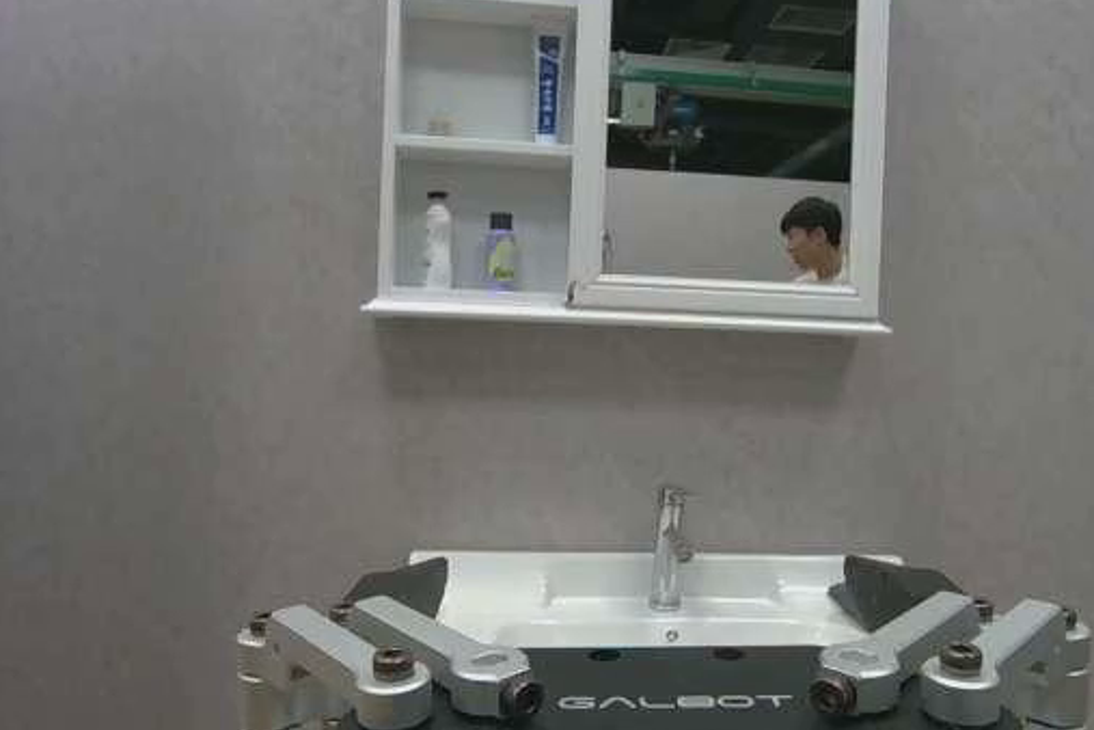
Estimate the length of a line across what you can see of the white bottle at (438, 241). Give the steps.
Real size ≈ 14.4 cm
Endpoints: (438, 191), (438, 288)
Size in pixels = 288 - 191 = 97 px
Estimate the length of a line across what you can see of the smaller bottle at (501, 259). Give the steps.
Real size ≈ 11.7 cm
Endpoints: (501, 212), (501, 290)
Size in pixels = 290 - 212 = 78 px
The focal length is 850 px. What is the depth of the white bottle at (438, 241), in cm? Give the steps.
Depth = focal length * real size / size in pixels = 850 * 14.4 / 97 = 126.2 cm
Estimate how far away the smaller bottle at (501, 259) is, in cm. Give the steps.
Depth = focal length * real size / size in pixels = 850 * 11.7 / 78 = 127.5 cm
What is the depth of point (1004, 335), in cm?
143.5
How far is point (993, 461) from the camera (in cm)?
144.2
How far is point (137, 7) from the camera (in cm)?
126.0
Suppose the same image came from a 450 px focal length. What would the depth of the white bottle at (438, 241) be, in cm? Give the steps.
Depth = focal length * real size / size in pixels = 450 * 14.4 / 97 = 66.8 cm
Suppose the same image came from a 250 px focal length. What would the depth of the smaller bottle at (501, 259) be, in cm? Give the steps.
Depth = focal length * real size / size in pixels = 250 * 11.7 / 78 = 37.5 cm
